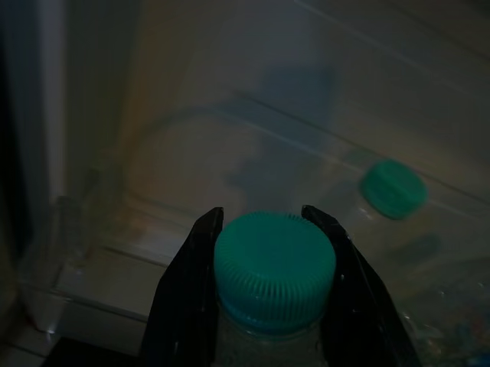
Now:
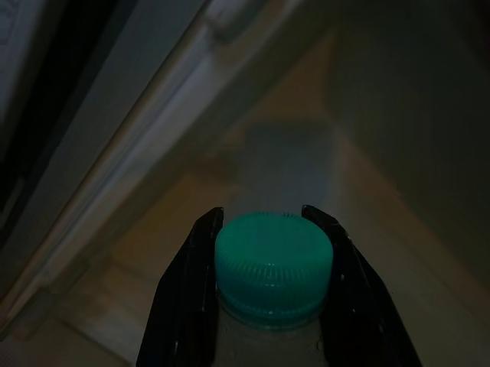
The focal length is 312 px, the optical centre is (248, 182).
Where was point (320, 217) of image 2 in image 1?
on the gripper
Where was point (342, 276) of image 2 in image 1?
on the gripper
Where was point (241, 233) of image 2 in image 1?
on the gripper
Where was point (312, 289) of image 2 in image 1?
on the gripper
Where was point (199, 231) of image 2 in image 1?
on the gripper
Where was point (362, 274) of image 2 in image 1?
on the gripper
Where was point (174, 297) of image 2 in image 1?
on the gripper
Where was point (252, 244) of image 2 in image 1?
on the gripper
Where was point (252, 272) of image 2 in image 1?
on the gripper
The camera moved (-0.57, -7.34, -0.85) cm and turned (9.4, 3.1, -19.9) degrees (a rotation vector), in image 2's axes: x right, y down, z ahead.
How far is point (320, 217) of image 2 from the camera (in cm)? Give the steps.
Match in image 1: it moves with the camera, so can't triangulate
Depth ≈ 10.8 cm
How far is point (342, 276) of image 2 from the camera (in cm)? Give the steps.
Match in image 1: it moves with the camera, so can't triangulate
Depth ≈ 7.9 cm
